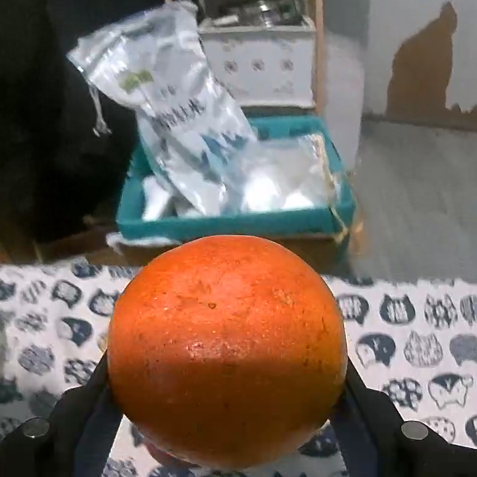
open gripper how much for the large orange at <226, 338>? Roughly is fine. around 6 centimetres
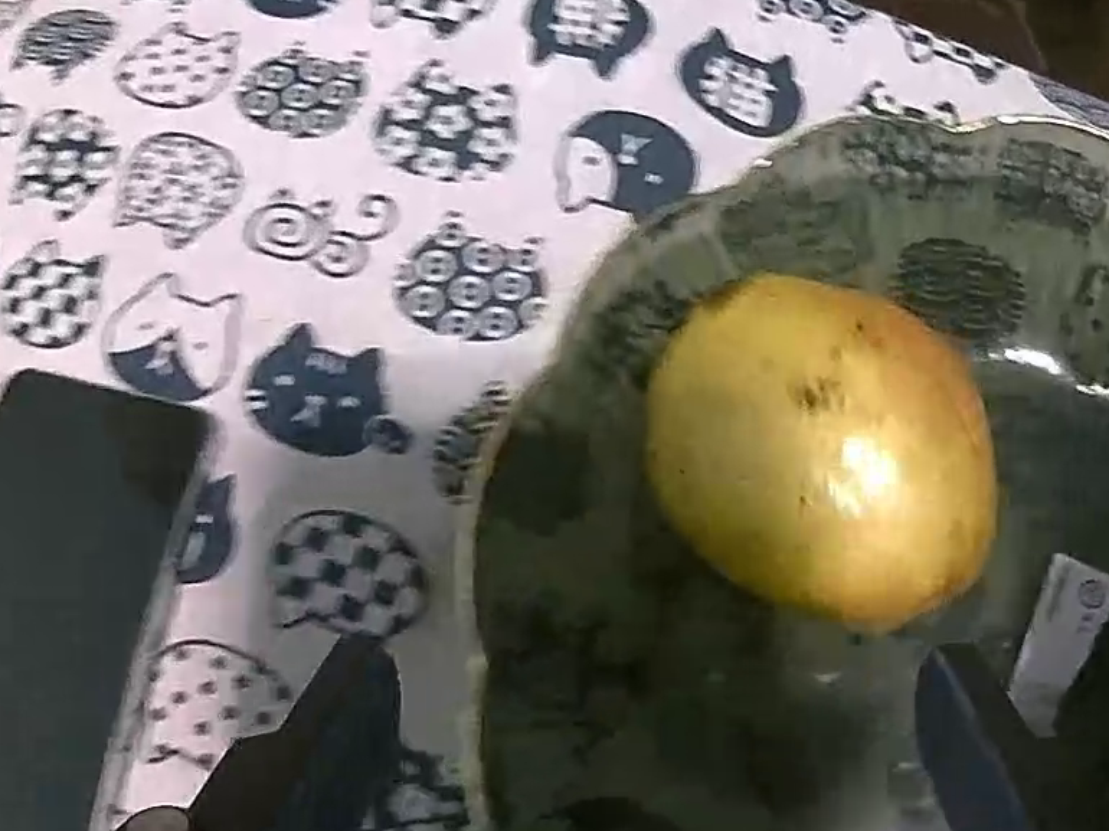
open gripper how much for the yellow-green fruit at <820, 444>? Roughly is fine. around 7 centimetres
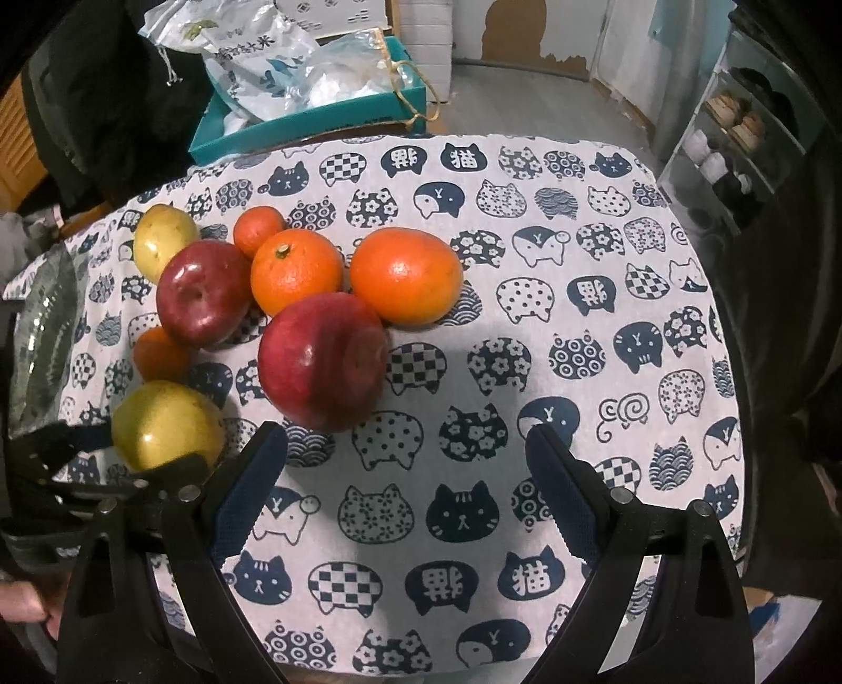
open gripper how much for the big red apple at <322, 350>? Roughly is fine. around 7 centimetres
